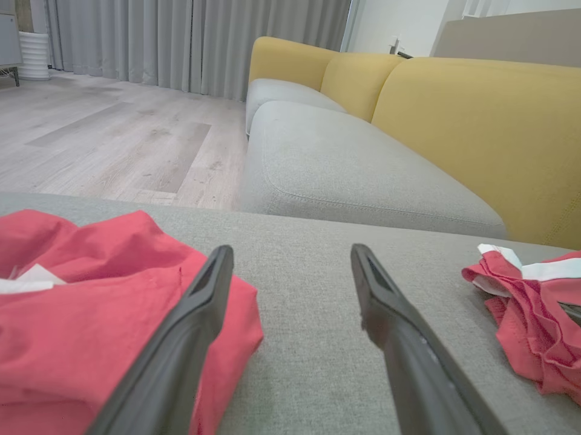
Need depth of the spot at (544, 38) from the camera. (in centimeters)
Approximately 99cm.

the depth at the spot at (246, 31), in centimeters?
307cm from the camera.

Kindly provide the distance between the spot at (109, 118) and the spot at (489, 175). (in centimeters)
Approximately 202cm.

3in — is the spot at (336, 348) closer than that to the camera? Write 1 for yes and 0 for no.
0

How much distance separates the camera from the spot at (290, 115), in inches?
41in, roughly.

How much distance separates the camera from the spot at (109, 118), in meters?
Around 1.84m.

